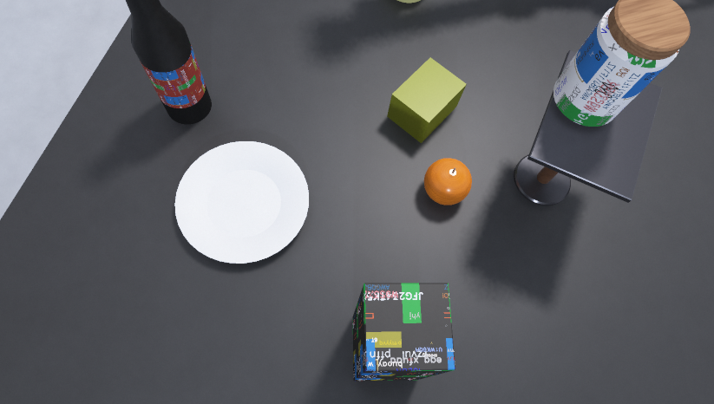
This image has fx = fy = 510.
| foreground pick, the jar seen at column 621, row 57 vs the plate seen at column 241, row 202 | The jar. |
| deeper of the block seen at column 425, row 100 and the box seen at column 402, row 332 | The block. |
| point column 661, row 143 distance to camera | 0.719 m. |
| the box seen at column 402, row 332 to the block seen at column 425, row 100 straight line | 0.340 m. |
| point column 245, row 360 depth value | 0.576 m. |
